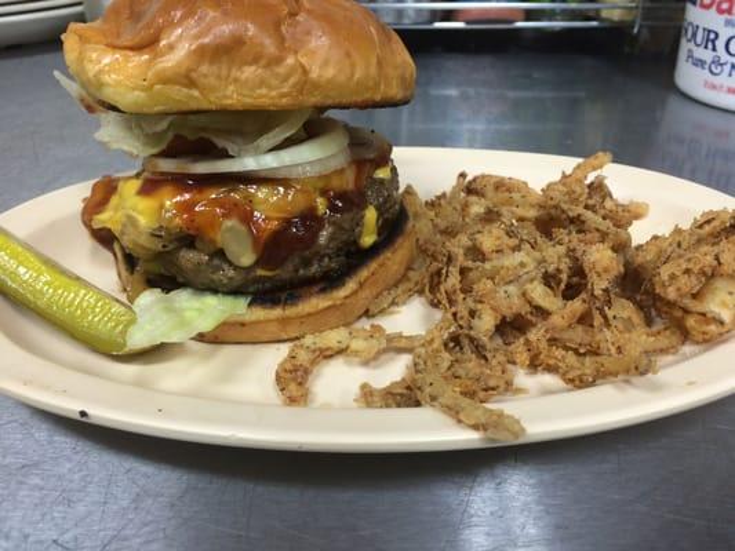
Q: Please tell me the depth of the toasted brioche bun at (315, 298) as seen from the camera. Measure in centimetres. Leave out the unit.
A: 40
Q: What depth does the camera see the raw onion ring at (279, 157) at (centimetres)? Leave out the unit.
A: 39
Q: Say the depth of the grilled burger patty at (295, 262). Measure in centimetres. Leave out the unit.
A: 40
Q: Could you estimate how far the melted cheese slice at (221, 204) is from the camera (centimetres)? Leave out the unit.
A: 38
Q: Which is closer to the camera if you compare pixel (575, 427) and pixel (545, 295)?
A: pixel (575, 427)
Q: Depth of pixel (545, 464) from the viewer (centimetres)? Leave out the unit.
A: 36
